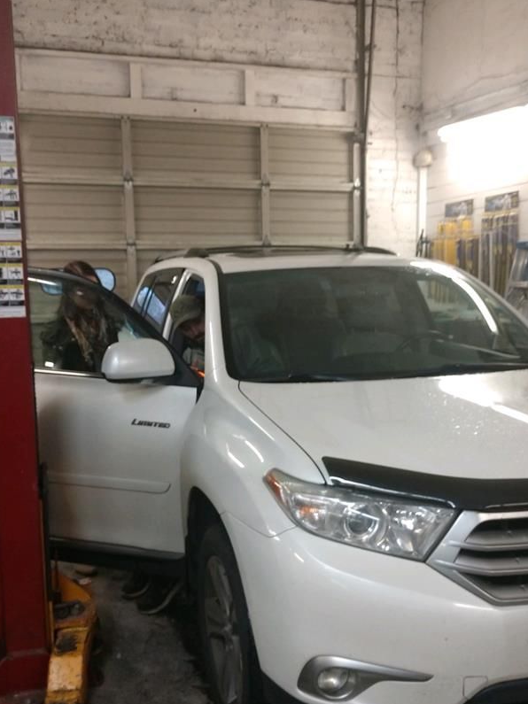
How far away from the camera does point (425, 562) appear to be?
178cm

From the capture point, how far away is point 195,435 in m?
2.62

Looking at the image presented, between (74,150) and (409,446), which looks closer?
(409,446)

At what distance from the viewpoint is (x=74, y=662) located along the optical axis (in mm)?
2611

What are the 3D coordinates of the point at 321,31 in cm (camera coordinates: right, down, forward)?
(64, -355, 840)

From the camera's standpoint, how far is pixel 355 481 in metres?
1.87

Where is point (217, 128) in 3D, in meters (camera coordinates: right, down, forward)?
(-0.49, -2.38, 8.07)

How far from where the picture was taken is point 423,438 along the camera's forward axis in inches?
81.4

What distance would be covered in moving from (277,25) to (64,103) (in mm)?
2490

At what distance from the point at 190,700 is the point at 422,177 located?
24.0ft

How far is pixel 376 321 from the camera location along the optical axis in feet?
10.1

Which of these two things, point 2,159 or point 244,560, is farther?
point 2,159

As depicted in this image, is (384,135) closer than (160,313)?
No

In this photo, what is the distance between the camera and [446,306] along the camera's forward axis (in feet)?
11.0

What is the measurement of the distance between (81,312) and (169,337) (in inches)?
17.5

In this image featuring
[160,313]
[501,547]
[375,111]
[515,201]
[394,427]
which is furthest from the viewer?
[375,111]

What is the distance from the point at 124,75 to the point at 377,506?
23.0 ft

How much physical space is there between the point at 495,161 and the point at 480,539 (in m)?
6.43

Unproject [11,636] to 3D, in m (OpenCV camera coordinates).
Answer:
(-0.93, 1.04, 2.69)

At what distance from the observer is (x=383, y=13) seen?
339 inches

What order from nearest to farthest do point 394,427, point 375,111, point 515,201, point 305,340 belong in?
point 394,427, point 305,340, point 515,201, point 375,111

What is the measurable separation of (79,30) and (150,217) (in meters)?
1.94

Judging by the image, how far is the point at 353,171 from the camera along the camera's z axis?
8.61 meters
